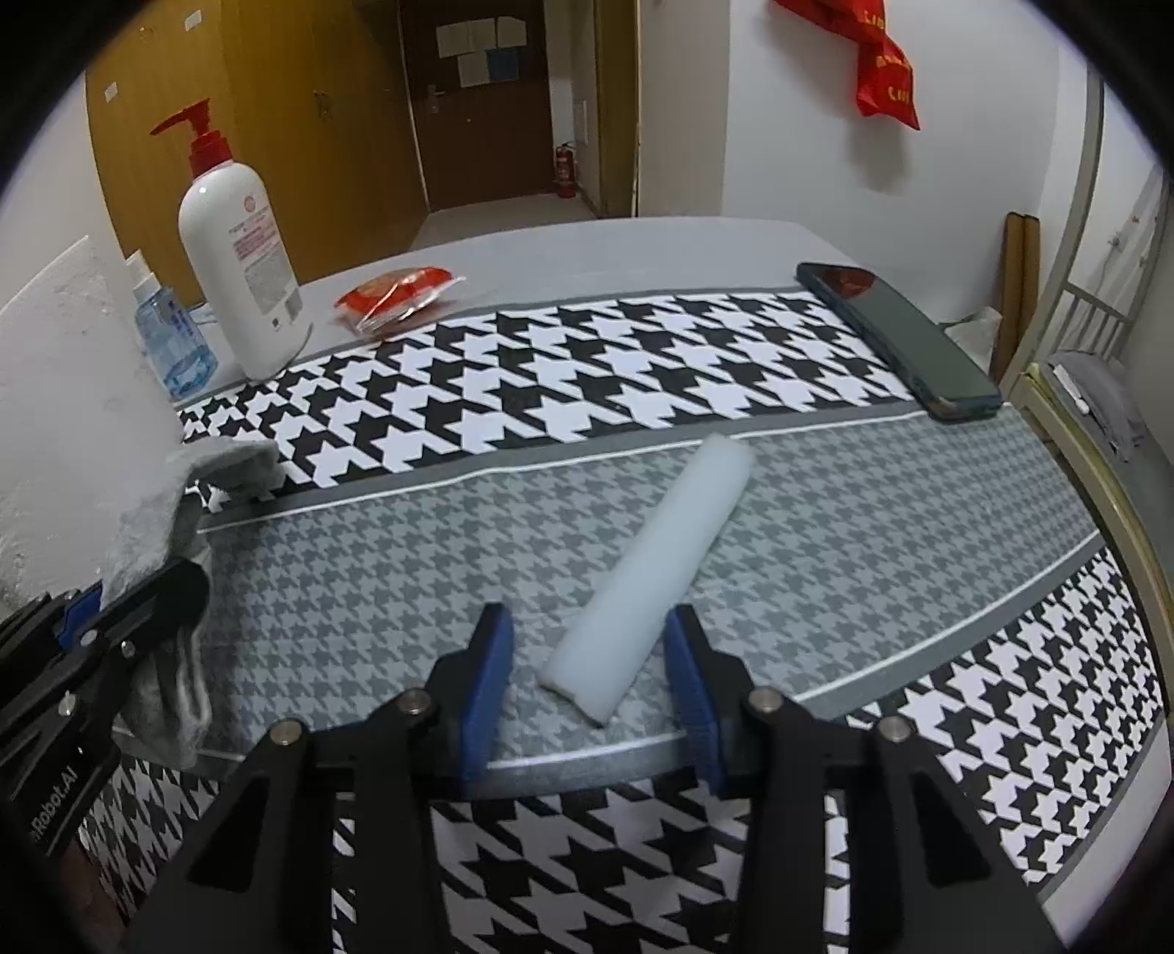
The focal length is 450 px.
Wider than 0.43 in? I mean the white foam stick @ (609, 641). Yes.
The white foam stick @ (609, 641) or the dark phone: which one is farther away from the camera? The dark phone.
